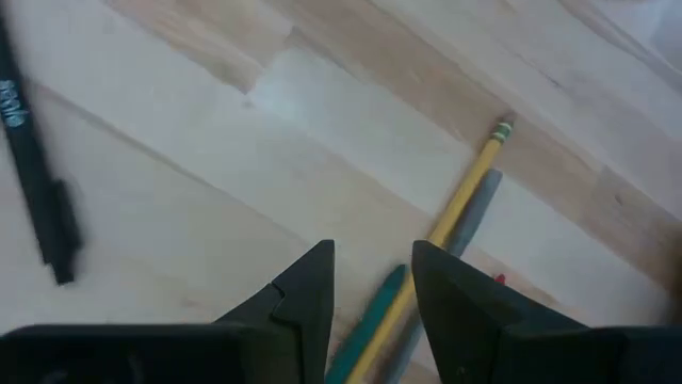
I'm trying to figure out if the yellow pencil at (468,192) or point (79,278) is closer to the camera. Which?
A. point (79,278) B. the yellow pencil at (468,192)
A
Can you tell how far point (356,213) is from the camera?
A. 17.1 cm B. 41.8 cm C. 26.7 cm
A
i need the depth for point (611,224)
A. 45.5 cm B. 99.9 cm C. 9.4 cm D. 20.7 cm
D
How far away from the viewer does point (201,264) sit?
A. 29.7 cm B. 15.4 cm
B
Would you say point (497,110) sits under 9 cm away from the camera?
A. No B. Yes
A
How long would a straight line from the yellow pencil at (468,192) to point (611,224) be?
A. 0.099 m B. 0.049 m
A
